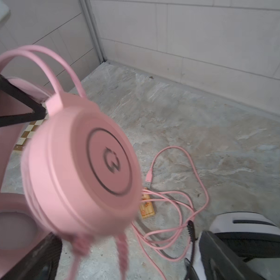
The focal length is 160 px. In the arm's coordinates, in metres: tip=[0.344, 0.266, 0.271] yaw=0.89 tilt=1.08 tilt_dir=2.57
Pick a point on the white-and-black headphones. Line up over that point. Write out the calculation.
White-and-black headphones: pixel (248, 230)
Going straight down, the gripper lands at: (153, 258)
Gap right in the image ≈ 0.140 m
Gap up in the image ≈ 0.026 m
Image right, in the arm's axes = (cos(yaw), sin(yaw)) = (cos(0.89), sin(0.89)) = (0.629, 0.777)
Image up, in the arm's axes = (-sin(yaw), cos(yaw)) = (-0.777, 0.629)
Move = gap right · image right + gap up · image up = 0.140 · (0.629, 0.777) + 0.026 · (-0.777, 0.629) = (0.068, 0.125) m
Goal = tip + move = (0.344, 0.266) + (0.068, 0.125) = (0.412, 0.391) m
Distance to move = √(0.068² + 0.125²) = 0.142 m
Lined up before the move (within 0.02 m)? 0.142 ≥ 0.02, so no
